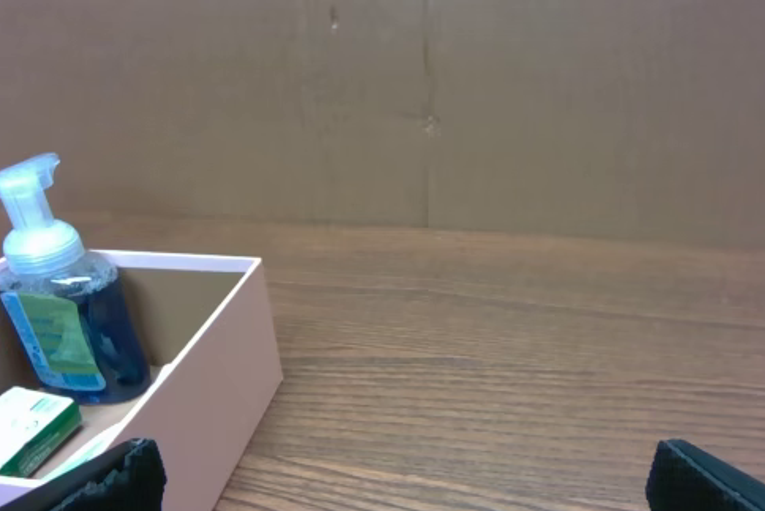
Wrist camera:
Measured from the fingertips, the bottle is 32.0 centimetres away.
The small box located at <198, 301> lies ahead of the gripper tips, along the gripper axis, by 25.7 centimetres.
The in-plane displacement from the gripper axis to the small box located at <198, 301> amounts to 14.6 centimetres to the left and 9.4 centimetres down.
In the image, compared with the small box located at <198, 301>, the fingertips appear lower.
